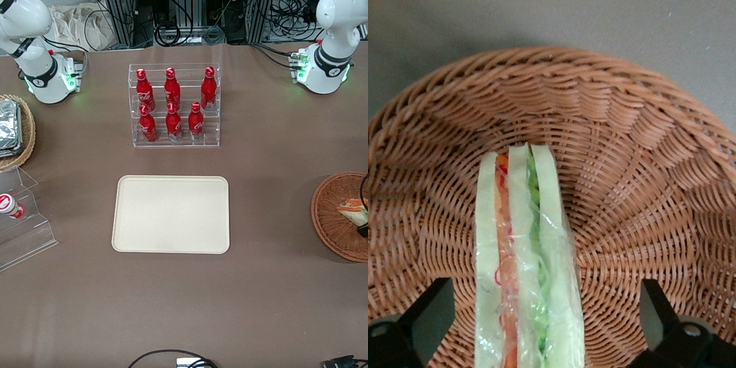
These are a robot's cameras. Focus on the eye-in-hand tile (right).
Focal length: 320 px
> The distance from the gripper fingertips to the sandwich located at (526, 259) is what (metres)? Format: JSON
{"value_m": 0.017}
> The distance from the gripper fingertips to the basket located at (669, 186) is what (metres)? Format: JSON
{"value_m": 0.108}
